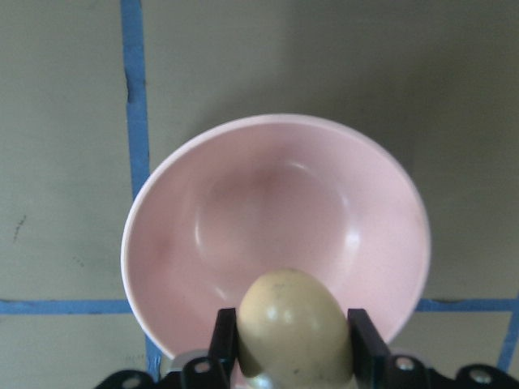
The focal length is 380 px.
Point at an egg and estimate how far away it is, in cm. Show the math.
Position in the image: (294, 344)
Edges: (238, 329), (349, 329)
Span in pixels = 349 − 238 = 111 px
True span ≈ 4.2 cm
Distance from the camera = focal length × true span / span in pixels = 380 × 4.2 / 111 = 14.4 cm
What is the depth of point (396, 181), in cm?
16.6
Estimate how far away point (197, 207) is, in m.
0.20
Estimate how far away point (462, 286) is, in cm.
23.8
